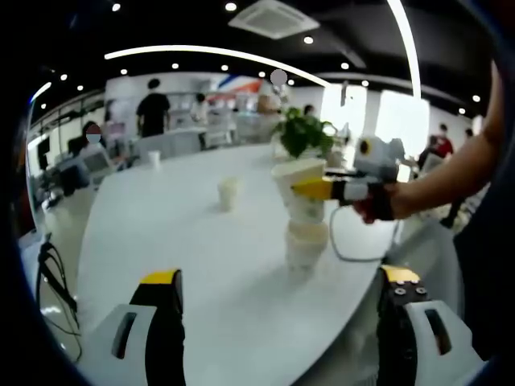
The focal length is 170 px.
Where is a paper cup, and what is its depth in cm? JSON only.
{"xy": [306, 239], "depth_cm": 26.1}
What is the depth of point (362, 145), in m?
0.260
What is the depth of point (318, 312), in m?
0.240
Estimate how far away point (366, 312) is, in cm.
22.8
